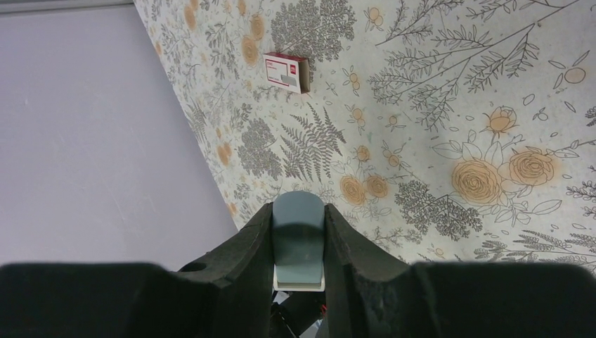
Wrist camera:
Prompt: Does pixel (58, 265) sit beyond the 4.9 cm mark from the camera? Yes or no?
Response: No.

Prompt: Camera-to-pixel (543, 141) range, in centimeters? Tell me briefly.
Response: 20.0 cm from the camera.

Prompt: Pixel (211, 138) vs pixel (272, 36), which is nearer the lens? Answer in a sentence.
Response: Pixel (272, 36) is closer.

Prompt: Please compute the straight-line distance between pixel (485, 27) and pixel (58, 265). I need it in centimeters. Answer in a sentence.
Response: I get 24.9 cm.

